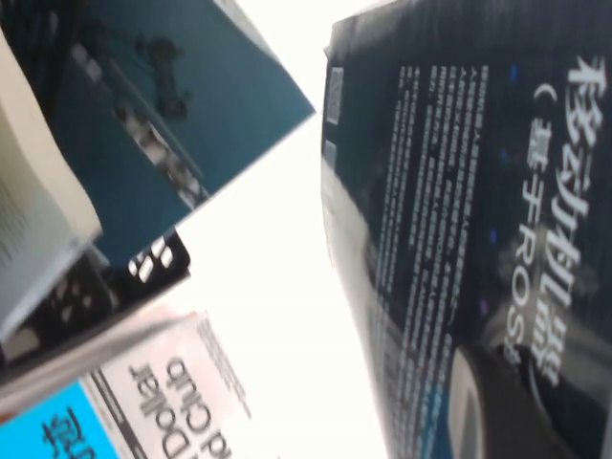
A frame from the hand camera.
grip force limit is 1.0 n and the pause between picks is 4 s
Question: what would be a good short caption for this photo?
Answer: books scattered on a white surface

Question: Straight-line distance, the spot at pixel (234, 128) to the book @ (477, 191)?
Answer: 0.309 metres.

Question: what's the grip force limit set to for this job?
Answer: the grip force limit is 1.0 n.

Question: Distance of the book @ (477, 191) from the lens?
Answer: 0.136 metres.

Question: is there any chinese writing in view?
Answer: yes, there is

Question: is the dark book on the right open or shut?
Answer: it looks shut, with its cover showing.

